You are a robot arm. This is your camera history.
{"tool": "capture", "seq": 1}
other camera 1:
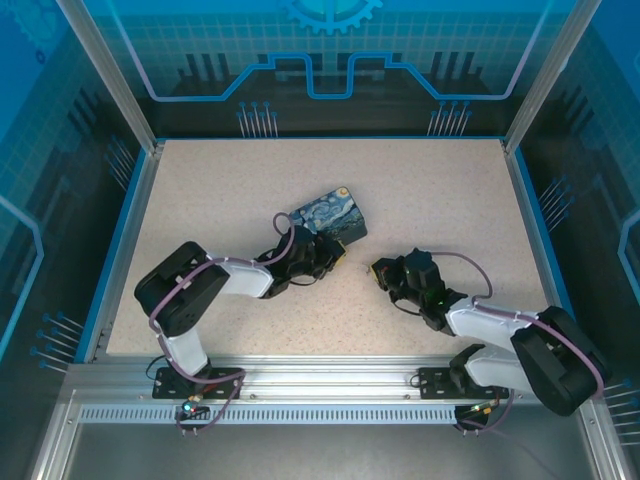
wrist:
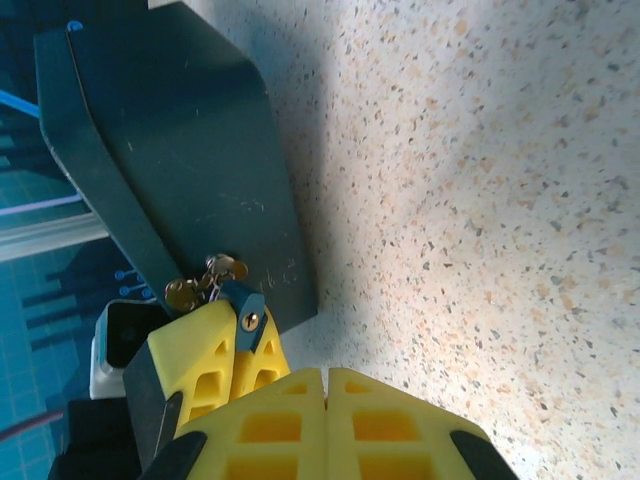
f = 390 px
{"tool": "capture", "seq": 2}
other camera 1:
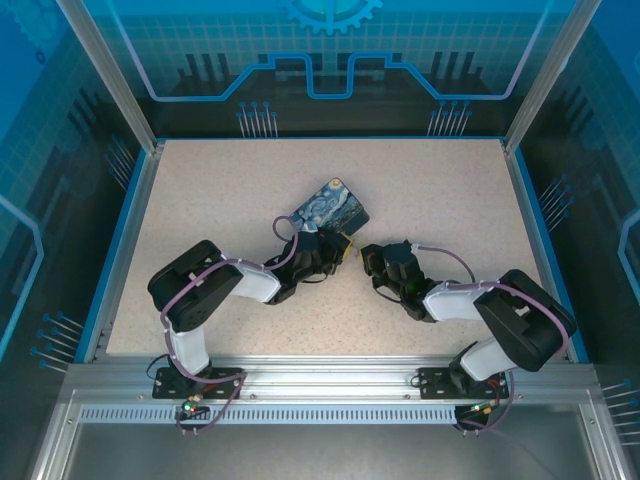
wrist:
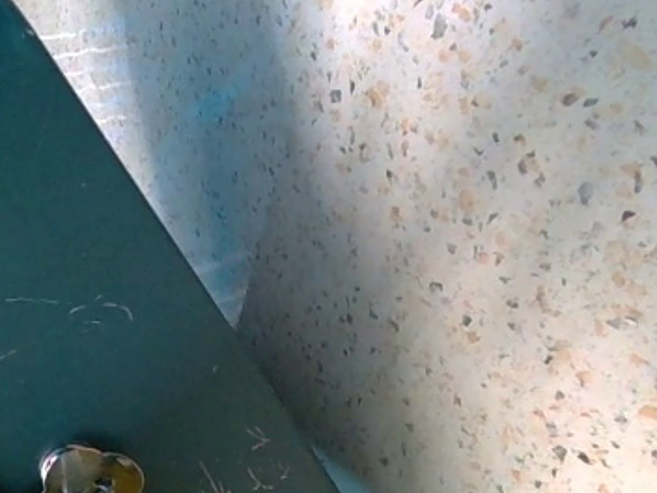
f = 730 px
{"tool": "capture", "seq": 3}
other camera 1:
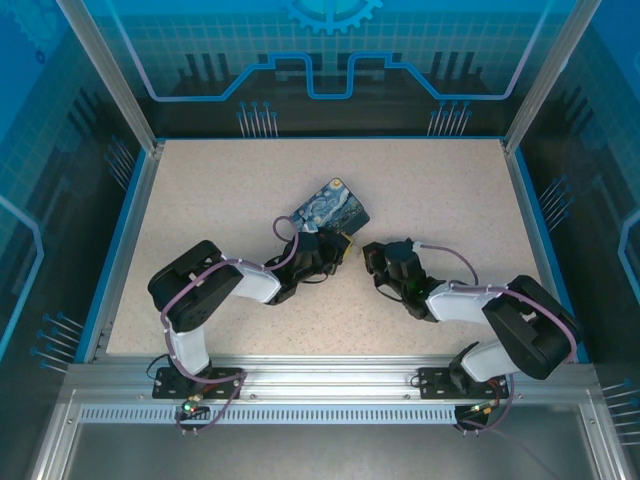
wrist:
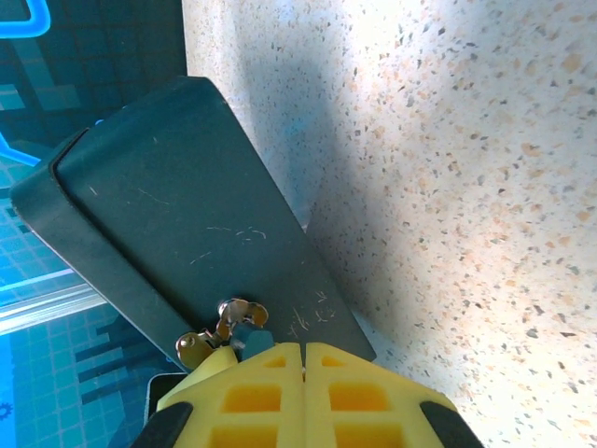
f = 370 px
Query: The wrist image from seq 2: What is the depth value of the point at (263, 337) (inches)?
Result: In camera coordinates, the point at (263, 337) has a depth of 10.0 inches.
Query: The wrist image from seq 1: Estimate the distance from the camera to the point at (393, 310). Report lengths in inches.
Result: The point at (393, 310) lies at roughly 7.3 inches from the camera.
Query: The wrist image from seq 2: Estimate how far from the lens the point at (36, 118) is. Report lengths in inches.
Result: As far as I can tell, the point at (36, 118) is 5.1 inches from the camera.
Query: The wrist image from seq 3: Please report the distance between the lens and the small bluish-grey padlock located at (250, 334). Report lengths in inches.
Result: The distance between the lens and the small bluish-grey padlock located at (250, 334) is 5.5 inches.
